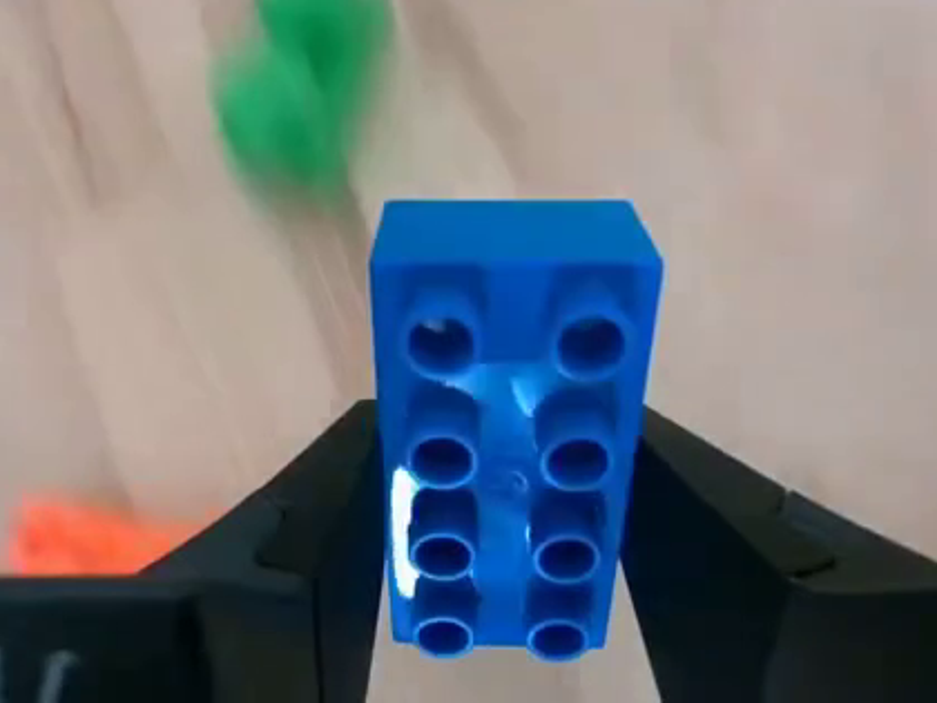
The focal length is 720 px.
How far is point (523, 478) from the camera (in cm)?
8.7
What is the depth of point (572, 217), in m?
0.085
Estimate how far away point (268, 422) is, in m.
0.195
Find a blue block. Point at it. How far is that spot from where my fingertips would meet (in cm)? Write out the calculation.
Where the fingertips would meet: pixel (493, 430), depth ~ 10.9 cm
Blue block: pixel (516, 282), depth ~ 7.6 cm
Forward = object depth - fingertip depth = 7.6 - 10.9 = -3.3 cm
Right of the fingertips ~ -0.1 cm
Down from the fingertips ~ -2.1 cm
Distance = sqrt(forward**2 + right**2 + down**2) = sqrt((-3.3)**2 + (-0.1)**2 + (-2.1)**2) = 3.9 cm
